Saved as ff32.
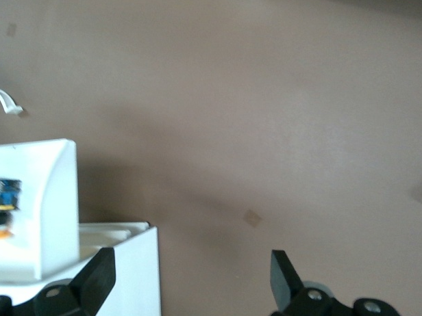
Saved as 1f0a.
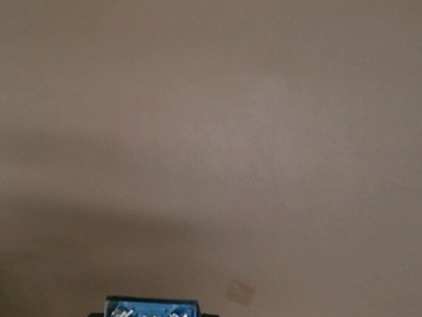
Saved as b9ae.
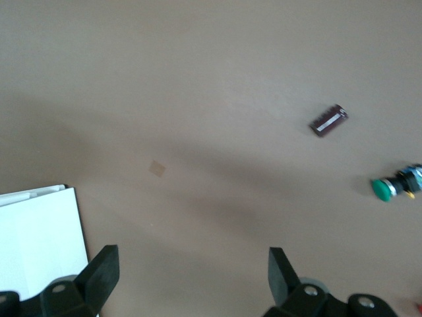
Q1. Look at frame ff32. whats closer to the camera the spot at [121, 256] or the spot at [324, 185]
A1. The spot at [121, 256].

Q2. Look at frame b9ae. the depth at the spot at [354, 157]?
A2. 0.429 metres.

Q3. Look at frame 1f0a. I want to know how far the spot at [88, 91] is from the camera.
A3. 0.454 metres.

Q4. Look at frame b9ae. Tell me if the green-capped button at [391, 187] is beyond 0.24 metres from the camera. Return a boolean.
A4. True

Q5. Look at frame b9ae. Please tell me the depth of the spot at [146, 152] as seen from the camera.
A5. 0.500 metres.

